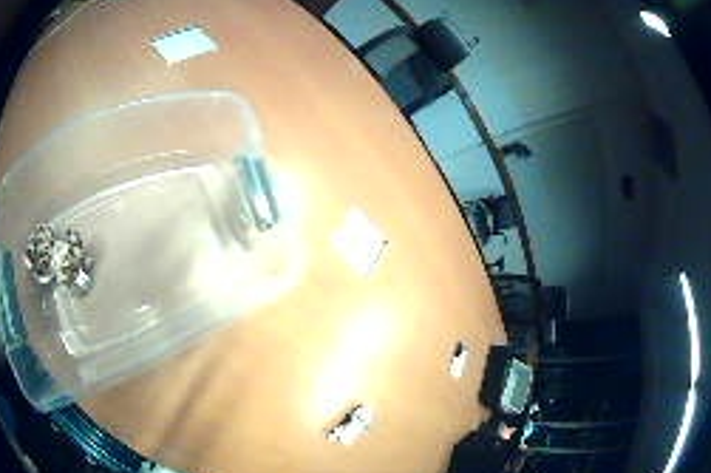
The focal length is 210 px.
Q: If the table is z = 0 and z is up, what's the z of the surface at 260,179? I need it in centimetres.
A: 16.1 centimetres
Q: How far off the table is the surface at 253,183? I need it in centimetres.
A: 15.5 centimetres
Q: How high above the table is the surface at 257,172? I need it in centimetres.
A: 16.2 centimetres
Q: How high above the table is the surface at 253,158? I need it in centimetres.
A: 16.9 centimetres
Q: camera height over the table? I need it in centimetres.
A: 43.4 centimetres
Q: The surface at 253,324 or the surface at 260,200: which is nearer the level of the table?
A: the surface at 253,324
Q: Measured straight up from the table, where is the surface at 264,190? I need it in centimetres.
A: 16.1 centimetres
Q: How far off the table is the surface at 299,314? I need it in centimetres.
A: 0.0 centimetres
